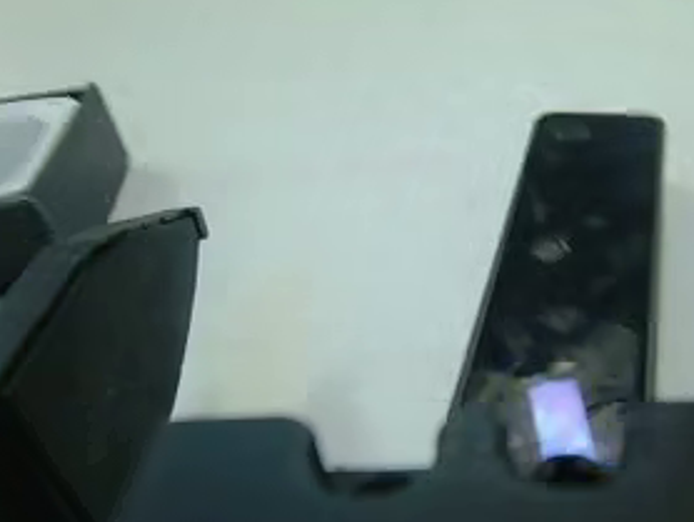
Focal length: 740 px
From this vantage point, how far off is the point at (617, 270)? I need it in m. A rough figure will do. About 0.11 meters.
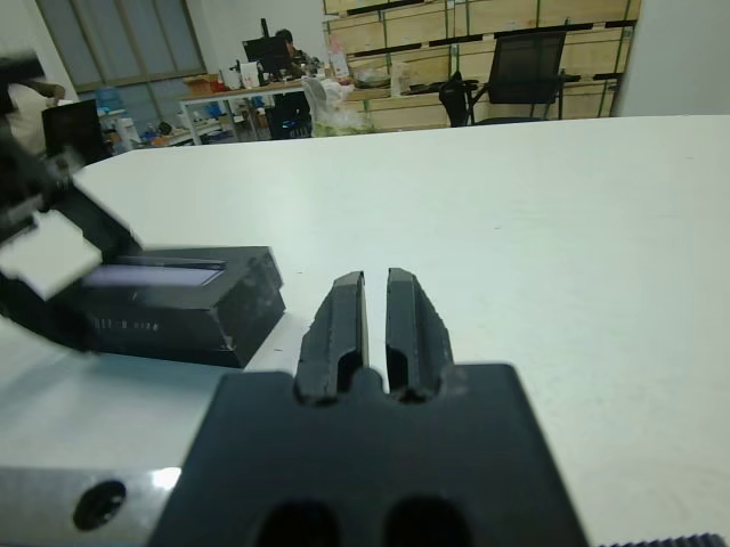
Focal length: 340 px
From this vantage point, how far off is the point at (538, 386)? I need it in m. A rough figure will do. About 0.14 meters.
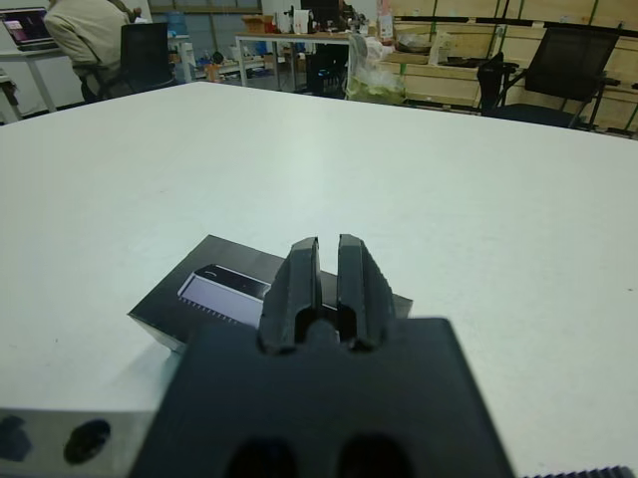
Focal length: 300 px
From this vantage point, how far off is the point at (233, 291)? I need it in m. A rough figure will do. About 0.13 meters.
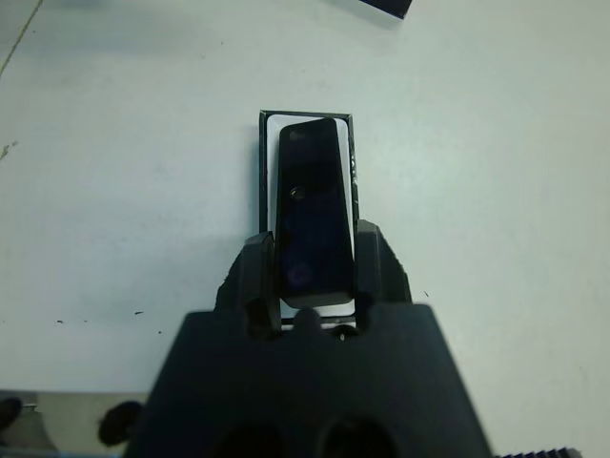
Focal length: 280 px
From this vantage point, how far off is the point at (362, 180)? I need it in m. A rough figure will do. About 0.16 meters.
